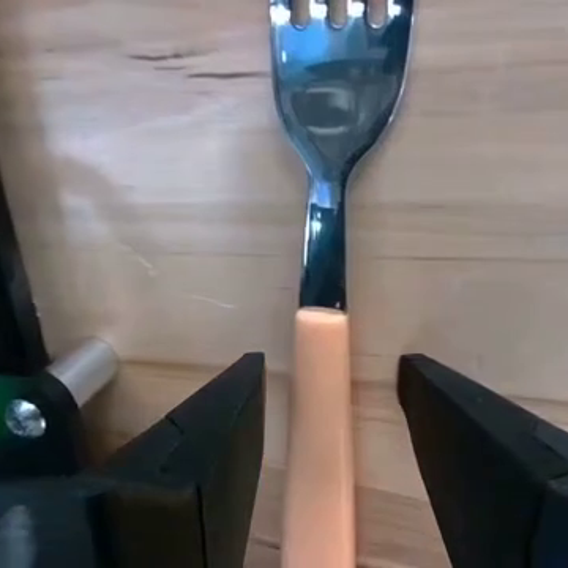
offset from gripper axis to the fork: Left: 0.004m / up: 0.062m.
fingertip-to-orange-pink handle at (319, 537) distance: 0.033m.
